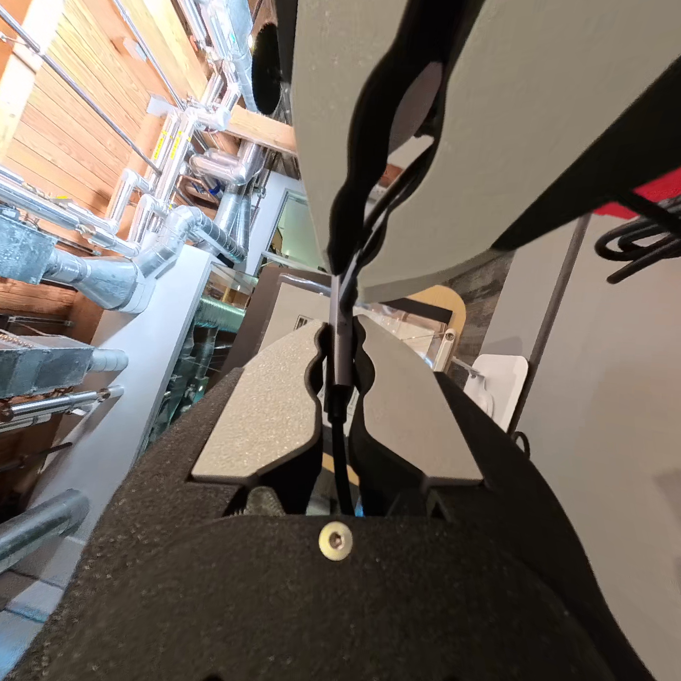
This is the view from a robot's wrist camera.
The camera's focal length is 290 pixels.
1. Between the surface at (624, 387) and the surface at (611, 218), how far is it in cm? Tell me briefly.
Looks like 24.9 cm.
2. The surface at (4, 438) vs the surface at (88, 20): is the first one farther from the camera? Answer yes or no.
yes
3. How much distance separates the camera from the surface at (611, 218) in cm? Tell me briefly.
That's 39.1 cm.
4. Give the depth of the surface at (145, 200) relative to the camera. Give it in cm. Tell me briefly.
Estimated at 234.4 cm.
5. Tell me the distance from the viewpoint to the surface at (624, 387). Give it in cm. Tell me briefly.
About 29.5 cm.
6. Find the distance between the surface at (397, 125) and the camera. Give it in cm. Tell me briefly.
It's roughly 9.0 cm from the lens.
